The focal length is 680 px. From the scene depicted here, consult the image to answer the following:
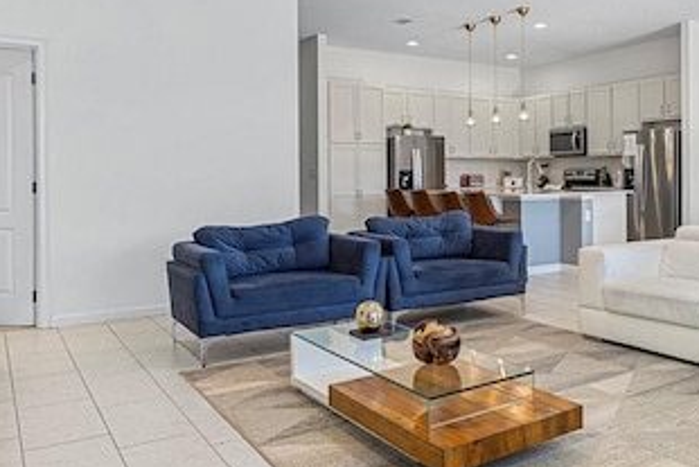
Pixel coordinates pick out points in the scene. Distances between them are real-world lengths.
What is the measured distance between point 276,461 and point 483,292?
103 inches

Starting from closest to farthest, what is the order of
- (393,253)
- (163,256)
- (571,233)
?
(393,253), (163,256), (571,233)

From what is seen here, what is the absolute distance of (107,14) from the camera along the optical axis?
5509 mm

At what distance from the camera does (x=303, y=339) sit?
394 centimetres

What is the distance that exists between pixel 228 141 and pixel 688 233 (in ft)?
12.2

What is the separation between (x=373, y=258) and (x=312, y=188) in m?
4.89

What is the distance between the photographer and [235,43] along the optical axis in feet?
19.4

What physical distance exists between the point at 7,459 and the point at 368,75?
25.1ft

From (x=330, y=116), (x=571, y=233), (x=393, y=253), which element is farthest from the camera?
(x=330, y=116)

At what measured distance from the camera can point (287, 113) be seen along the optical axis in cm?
617

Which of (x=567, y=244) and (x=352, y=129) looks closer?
(x=567, y=244)

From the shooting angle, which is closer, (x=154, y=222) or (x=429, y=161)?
(x=154, y=222)

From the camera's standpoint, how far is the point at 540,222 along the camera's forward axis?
7.71 meters

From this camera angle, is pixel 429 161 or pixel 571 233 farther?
pixel 429 161

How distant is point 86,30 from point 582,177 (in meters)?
6.76

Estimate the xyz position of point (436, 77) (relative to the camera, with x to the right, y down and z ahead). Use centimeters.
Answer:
(137, -244, 1052)

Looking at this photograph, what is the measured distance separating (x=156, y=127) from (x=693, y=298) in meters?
4.16

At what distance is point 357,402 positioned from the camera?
10.0 ft

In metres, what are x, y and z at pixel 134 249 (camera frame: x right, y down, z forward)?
(-1.57, 0.09, 5.73)

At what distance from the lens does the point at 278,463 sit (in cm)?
298

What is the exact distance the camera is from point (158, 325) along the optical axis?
5510mm

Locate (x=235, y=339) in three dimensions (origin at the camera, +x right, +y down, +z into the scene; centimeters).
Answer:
(-74, 71, 513)

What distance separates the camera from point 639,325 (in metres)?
4.07
